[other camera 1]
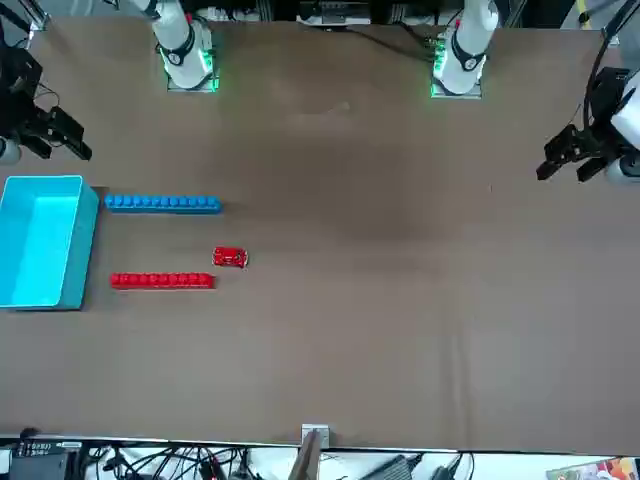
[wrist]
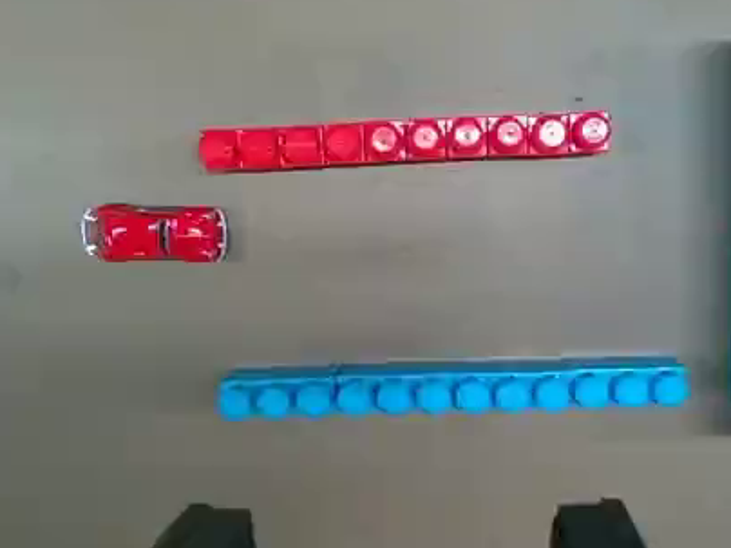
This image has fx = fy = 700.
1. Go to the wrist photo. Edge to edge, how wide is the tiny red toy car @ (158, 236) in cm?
4.2
